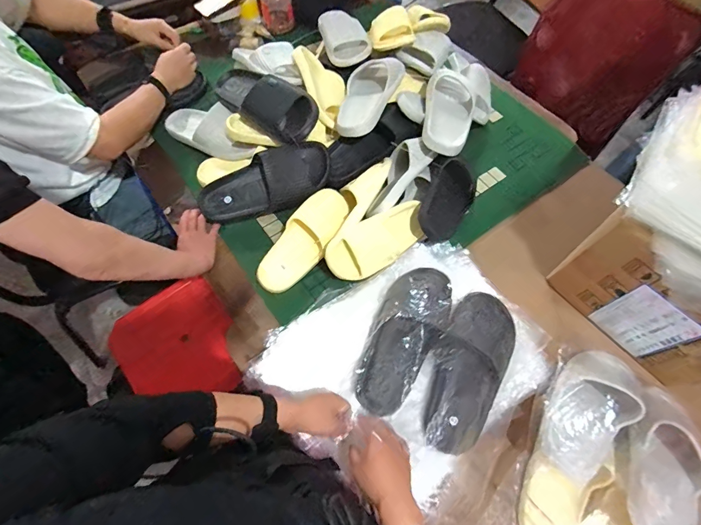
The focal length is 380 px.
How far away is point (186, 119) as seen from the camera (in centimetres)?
90.1

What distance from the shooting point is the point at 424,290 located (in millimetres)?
664

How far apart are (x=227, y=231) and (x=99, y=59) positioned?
638 millimetres

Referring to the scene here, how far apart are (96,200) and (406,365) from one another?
0.819 meters

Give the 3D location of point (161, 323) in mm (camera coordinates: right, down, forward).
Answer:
(-440, 142, 873)

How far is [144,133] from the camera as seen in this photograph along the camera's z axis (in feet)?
2.743

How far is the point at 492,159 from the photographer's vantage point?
0.896 m

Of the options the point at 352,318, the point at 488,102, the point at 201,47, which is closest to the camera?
the point at 352,318

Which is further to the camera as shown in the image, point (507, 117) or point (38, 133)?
point (507, 117)

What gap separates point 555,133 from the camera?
963mm

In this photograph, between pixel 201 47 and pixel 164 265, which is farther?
pixel 201 47

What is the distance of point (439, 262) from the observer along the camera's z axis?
0.733 m

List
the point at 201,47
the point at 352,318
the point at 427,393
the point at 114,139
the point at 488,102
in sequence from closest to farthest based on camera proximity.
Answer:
1. the point at 427,393
2. the point at 352,318
3. the point at 114,139
4. the point at 488,102
5. the point at 201,47

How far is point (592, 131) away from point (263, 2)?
1.098 m

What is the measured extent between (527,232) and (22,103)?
99.2 cm

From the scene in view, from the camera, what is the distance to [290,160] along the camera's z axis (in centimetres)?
74.7

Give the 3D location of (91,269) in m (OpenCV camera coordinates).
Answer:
(-0.361, 0.010, 0.524)

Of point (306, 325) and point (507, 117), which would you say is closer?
point (306, 325)

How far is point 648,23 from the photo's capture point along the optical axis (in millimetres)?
1061

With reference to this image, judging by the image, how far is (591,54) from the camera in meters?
1.176

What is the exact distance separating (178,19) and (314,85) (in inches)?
21.18

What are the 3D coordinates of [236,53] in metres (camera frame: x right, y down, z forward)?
(-0.288, -0.526, 0.946)

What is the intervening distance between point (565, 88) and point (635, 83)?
190 mm
